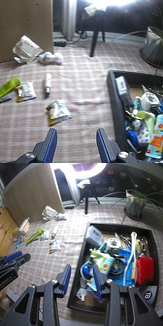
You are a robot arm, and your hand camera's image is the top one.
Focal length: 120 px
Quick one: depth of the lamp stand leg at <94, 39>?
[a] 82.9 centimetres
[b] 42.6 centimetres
b
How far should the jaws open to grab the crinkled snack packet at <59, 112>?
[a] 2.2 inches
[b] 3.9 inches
a
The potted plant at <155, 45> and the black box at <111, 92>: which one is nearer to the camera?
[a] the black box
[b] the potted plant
a
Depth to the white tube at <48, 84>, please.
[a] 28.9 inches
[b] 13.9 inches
b
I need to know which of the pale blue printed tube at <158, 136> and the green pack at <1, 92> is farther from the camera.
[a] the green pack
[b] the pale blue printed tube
a
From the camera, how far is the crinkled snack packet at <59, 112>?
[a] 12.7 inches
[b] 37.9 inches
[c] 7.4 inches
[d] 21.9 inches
a
